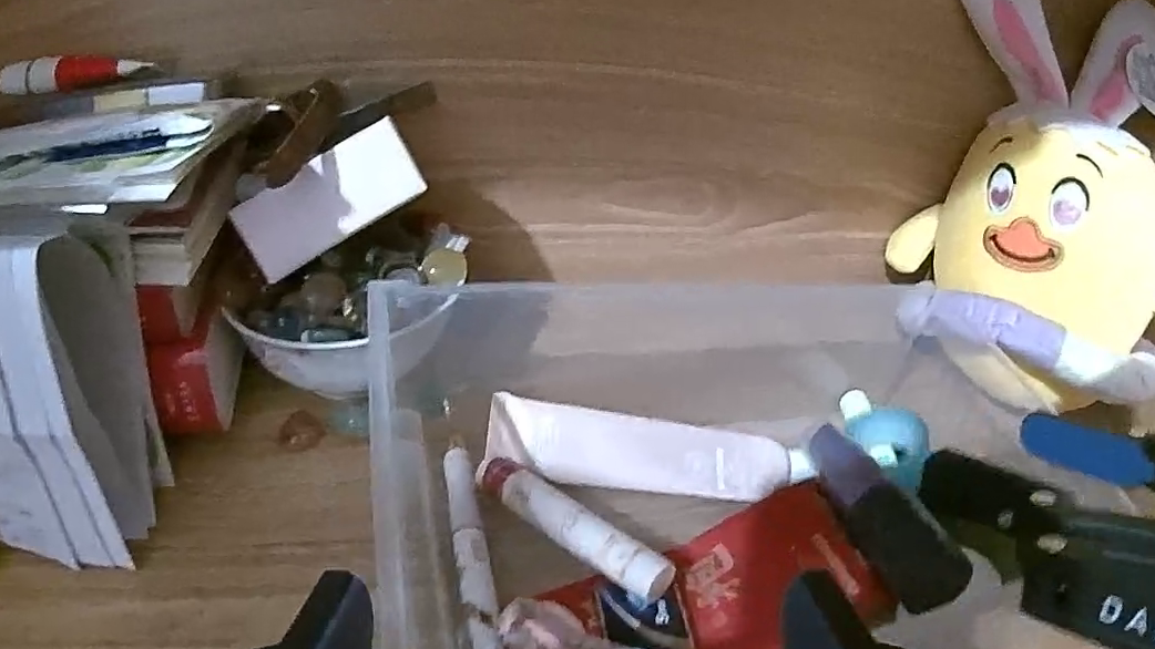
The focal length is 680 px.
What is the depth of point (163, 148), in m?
0.169
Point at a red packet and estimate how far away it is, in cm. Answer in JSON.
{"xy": [717, 620], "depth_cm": 21.6}
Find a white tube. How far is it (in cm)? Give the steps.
Location: (563, 441)
Endpoints: (643, 490), (655, 419)
Size in pixels = √((655 − 643)² + (490 − 419)²) = 72 px
True size ≈ 2.8 cm
Depth = focal length × true size ÷ size in pixels = 680 × 2.8 ÷ 72 = 26.4 cm
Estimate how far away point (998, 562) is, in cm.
17.8
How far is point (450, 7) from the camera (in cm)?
26.3
